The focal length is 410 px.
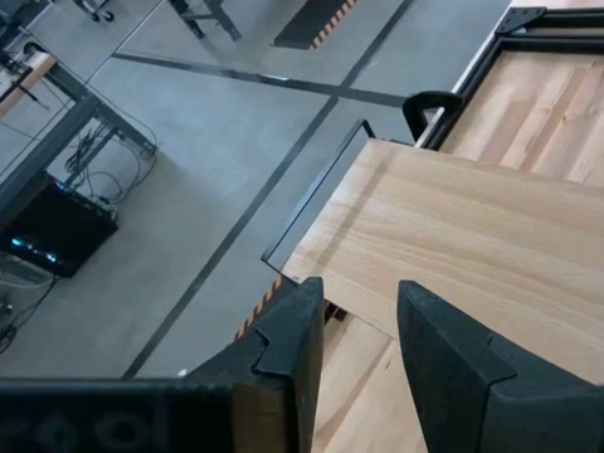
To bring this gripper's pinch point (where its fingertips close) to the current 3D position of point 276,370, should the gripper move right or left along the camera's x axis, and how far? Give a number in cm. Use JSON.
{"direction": "left", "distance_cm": 2.1}

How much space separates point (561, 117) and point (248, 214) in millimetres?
1738

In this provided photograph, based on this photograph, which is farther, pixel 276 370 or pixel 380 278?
pixel 380 278

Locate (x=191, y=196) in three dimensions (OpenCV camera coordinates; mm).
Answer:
(-658, -178, 2503)

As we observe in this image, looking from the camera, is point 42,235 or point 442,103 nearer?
point 442,103

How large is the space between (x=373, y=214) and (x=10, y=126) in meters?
4.328

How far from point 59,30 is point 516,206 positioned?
6.494 metres

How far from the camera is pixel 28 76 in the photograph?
7.657 feet

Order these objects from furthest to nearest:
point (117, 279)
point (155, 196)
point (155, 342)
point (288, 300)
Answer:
point (155, 196) > point (117, 279) > point (155, 342) > point (288, 300)

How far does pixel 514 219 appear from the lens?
0.348 metres

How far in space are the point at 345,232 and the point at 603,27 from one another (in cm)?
51.3

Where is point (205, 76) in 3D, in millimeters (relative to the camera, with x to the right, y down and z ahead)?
(-756, -1190, 3279)

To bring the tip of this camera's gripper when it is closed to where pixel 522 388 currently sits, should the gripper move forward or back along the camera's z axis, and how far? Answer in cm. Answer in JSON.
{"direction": "back", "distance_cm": 5.5}

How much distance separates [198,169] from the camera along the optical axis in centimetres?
263.2

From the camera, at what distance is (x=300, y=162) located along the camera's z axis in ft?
7.075

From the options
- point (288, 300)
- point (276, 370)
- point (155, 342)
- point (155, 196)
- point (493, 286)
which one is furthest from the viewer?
point (155, 196)

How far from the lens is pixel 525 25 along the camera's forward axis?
63.3 cm

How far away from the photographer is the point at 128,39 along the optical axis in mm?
4586

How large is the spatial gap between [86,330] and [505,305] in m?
2.504

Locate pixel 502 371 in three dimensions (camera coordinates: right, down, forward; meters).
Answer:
(0.030, 0.022, 0.059)

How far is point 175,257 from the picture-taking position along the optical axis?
228.0cm

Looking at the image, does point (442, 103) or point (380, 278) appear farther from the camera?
point (442, 103)

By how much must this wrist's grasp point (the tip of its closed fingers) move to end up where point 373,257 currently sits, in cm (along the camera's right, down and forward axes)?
(5.4, 1.1, 29.6)

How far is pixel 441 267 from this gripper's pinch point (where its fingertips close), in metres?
0.276

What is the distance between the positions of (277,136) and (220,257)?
0.783 meters

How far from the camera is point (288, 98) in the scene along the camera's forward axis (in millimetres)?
2533

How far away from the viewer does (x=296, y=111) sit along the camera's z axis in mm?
2421
